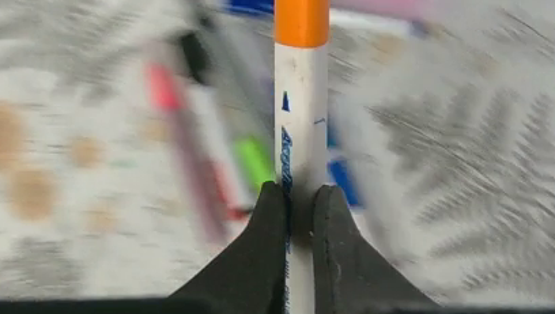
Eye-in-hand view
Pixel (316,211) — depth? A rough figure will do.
125 millimetres
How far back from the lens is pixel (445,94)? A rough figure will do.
295 millimetres
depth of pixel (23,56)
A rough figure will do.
338 millimetres
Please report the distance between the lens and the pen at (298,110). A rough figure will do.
135 millimetres
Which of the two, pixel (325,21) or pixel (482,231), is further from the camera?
Pixel (482,231)
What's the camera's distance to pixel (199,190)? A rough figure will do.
318 millimetres
